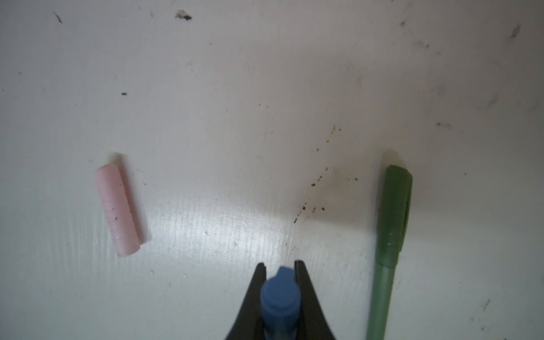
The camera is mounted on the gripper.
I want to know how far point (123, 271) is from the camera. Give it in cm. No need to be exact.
14
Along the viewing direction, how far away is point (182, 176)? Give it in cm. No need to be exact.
13
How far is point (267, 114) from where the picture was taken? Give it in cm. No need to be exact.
12
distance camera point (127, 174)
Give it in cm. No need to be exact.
13
